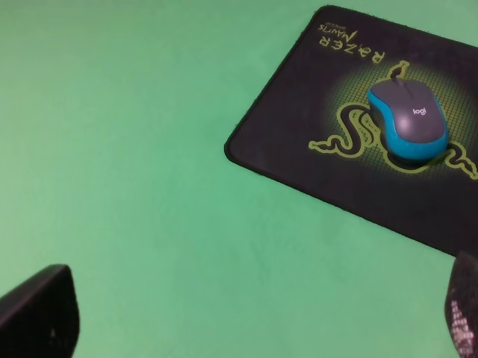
Operator: Is the mouse less than 20 cm from where the fingers end? True or false?
Robot: false
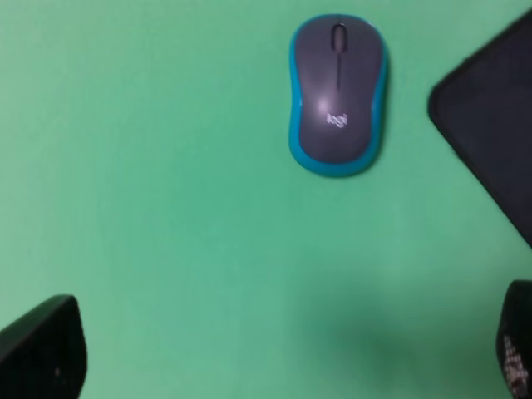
Operator: Is the mouse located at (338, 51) less than 32 cm from where the fingers end? True or false?
Robot: true
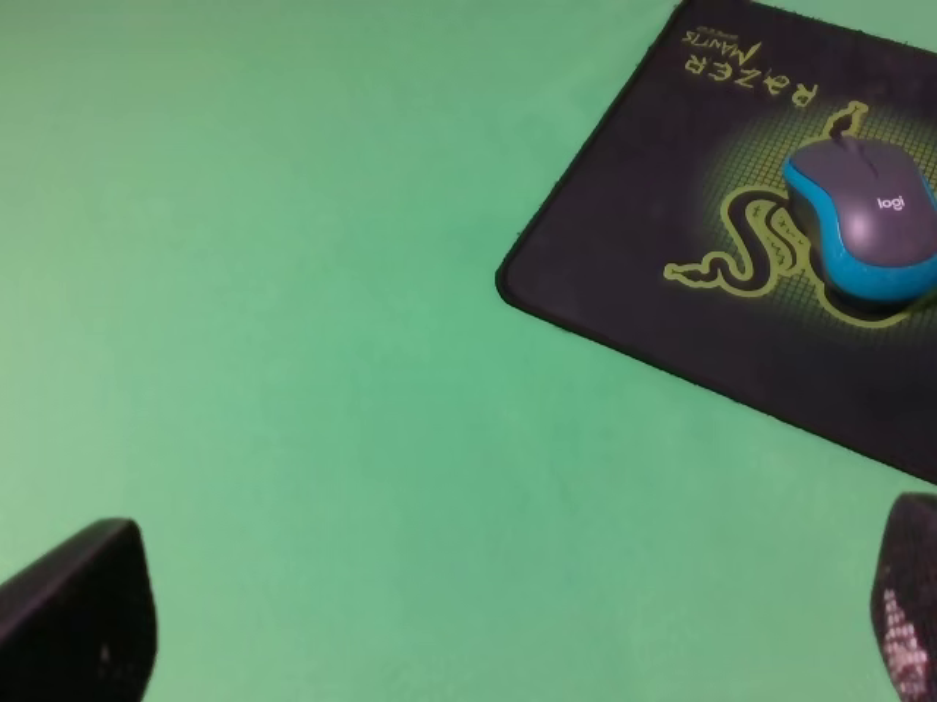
Operator: Is the mouse less than 10 cm from where the fingers end? True or false?
Robot: false
